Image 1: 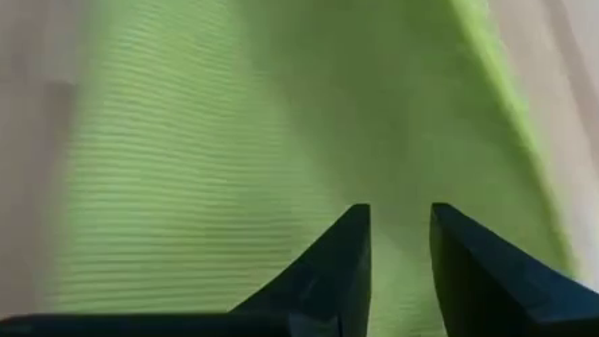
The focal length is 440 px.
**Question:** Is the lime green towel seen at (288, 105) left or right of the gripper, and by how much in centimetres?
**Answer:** Left by 3.6 cm.

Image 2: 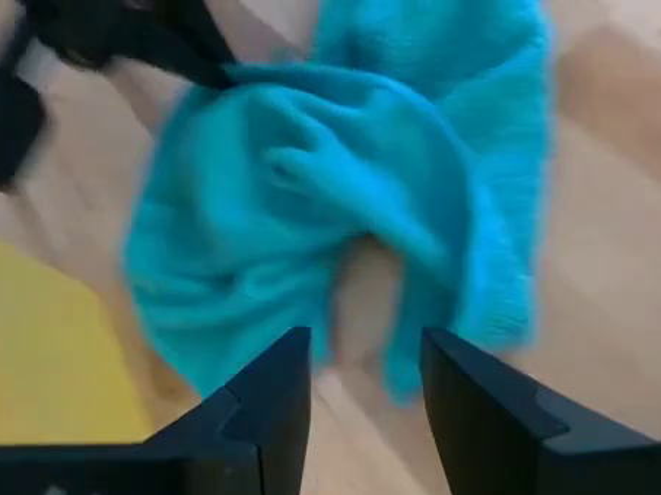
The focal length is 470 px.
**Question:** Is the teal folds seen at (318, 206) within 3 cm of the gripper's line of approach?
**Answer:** Yes.

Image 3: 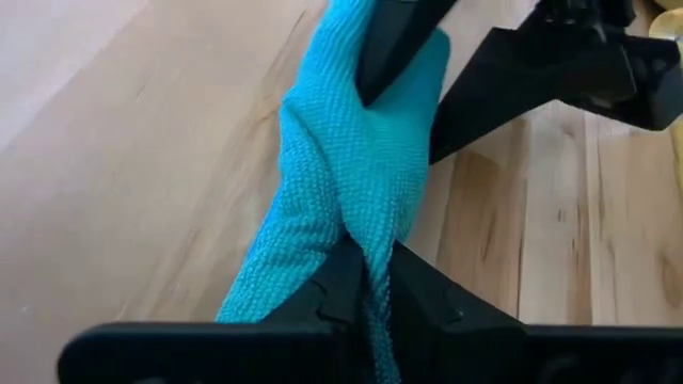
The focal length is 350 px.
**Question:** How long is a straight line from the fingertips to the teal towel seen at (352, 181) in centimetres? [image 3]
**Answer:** 2.4 cm.

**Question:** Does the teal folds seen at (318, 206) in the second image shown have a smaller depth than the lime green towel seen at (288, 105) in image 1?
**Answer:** No.

